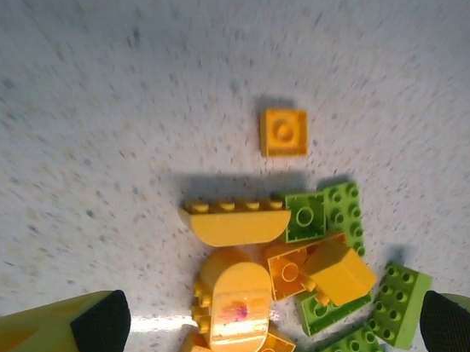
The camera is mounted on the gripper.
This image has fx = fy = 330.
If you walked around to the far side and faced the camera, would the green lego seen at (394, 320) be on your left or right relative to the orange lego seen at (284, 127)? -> left
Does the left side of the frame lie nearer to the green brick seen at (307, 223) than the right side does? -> no
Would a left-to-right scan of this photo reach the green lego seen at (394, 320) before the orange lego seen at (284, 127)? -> no
